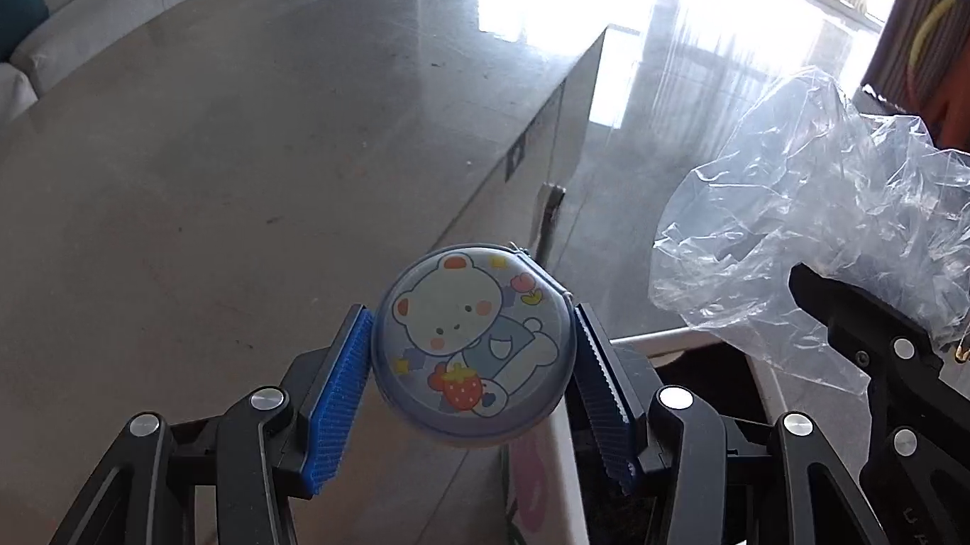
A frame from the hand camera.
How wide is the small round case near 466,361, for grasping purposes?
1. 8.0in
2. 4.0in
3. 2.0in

3.

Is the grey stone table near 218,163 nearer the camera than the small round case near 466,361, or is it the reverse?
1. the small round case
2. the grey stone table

1.

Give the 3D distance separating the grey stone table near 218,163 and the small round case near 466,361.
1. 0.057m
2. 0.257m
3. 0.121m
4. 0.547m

2.

